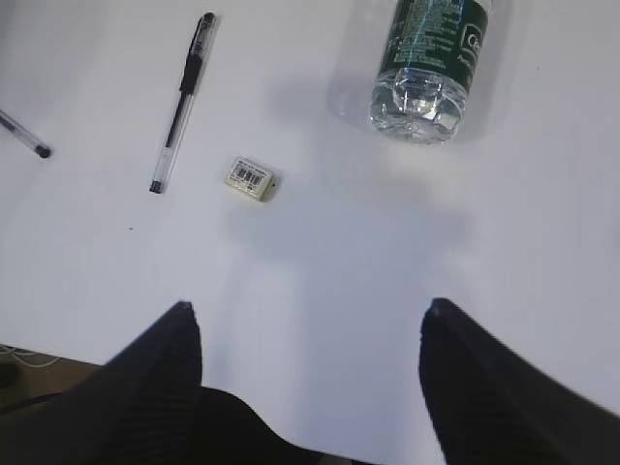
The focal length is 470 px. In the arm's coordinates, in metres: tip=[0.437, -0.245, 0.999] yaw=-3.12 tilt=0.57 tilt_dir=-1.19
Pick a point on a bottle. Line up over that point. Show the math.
Bottle: at (420, 92)
Where the gripper would land: (368, 282)
Offset right in the picture ≈ 0.037 m
Offset up in the picture ≈ 0.116 m
Picture right, in the arm's axes = (cos(yaw), sin(yaw)) = (cos(-3.12), sin(-3.12)) = (-1.000, -0.022)
Picture up, in the arm's axes = (-sin(yaw), cos(yaw)) = (0.022, -1.000)
Move = offset right · picture right + offset up · picture up = 0.037 · (-1.000, -0.022) + 0.116 · (0.022, -1.000) = (-0.034, -0.117) m
Target = tip + move = (0.437, -0.245) + (-0.034, -0.117) = (0.403, -0.362) m
Length of the move = √((-0.034)² + (-0.117)²) = 0.122 m
Lined up before the move (within 0.02 m)? 0.122 ≥ 0.02, so no
